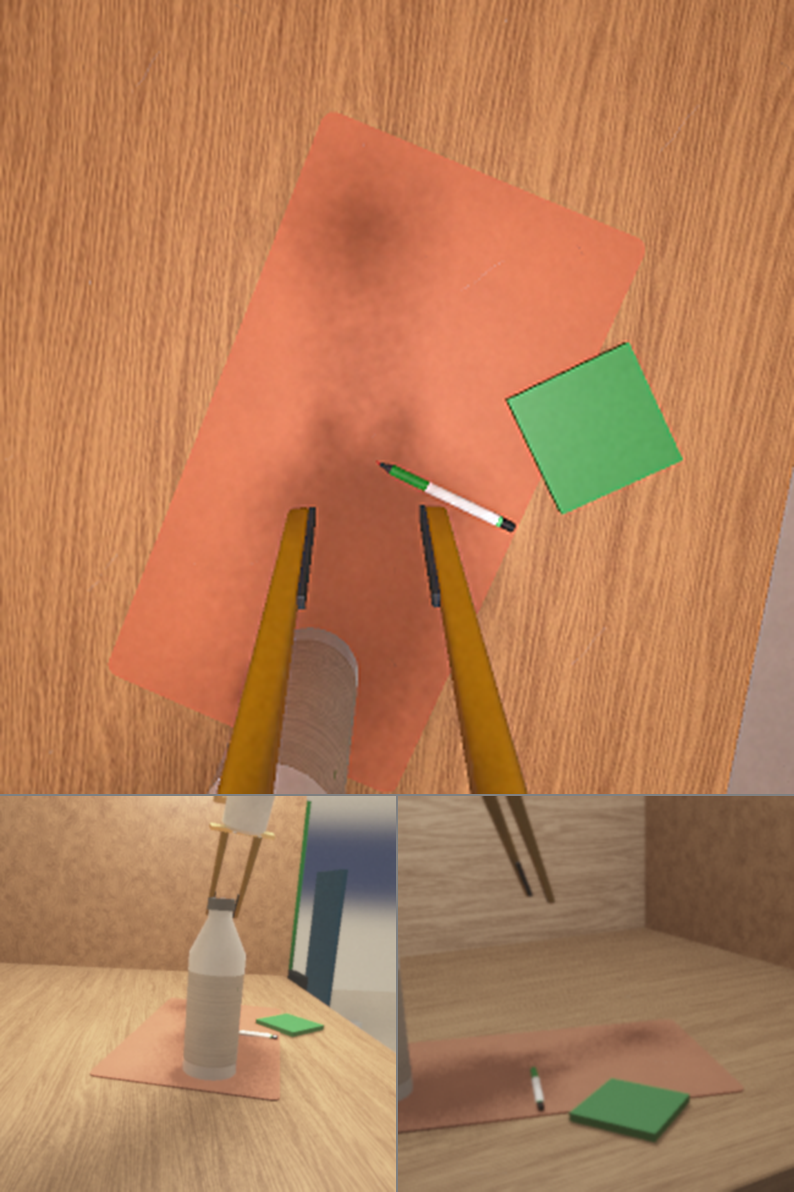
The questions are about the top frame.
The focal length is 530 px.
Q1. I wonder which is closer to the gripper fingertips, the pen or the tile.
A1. The closer one is the pen.

